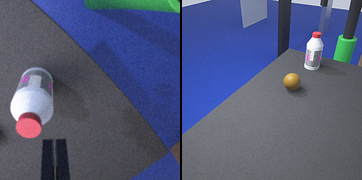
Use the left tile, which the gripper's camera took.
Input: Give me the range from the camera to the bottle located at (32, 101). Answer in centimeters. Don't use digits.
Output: Twenty centimetres.
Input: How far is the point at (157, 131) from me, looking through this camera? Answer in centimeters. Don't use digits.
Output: One hundred fifty-eight centimetres.
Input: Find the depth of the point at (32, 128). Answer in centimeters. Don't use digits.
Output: Nineteen centimetres.
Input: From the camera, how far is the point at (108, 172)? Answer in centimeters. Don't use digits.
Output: Forty-seven centimetres.
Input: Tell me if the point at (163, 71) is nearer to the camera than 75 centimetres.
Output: No.
